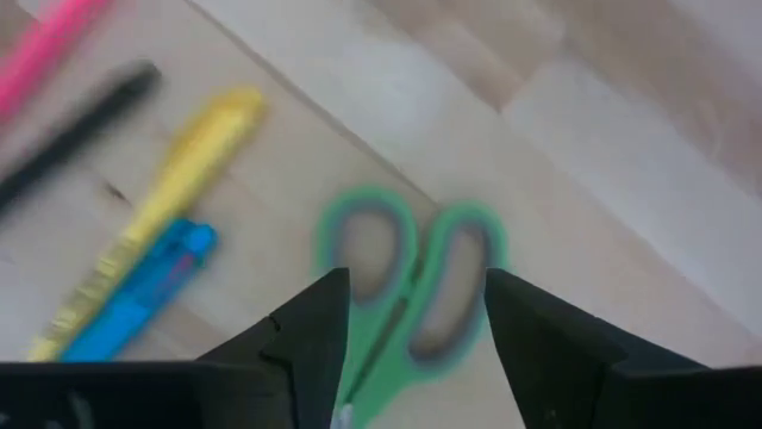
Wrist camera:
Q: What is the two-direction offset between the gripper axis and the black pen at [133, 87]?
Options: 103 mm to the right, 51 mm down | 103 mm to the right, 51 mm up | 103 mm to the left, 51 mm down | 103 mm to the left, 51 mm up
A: 103 mm to the left, 51 mm up
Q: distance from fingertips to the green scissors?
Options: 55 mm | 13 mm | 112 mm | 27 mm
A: 55 mm
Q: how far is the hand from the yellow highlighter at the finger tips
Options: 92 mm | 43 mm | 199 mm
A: 92 mm
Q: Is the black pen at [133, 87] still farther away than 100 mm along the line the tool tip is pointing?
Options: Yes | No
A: No
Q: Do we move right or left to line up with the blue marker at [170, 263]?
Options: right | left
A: left
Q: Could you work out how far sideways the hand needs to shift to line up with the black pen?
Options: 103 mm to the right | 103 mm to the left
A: 103 mm to the left
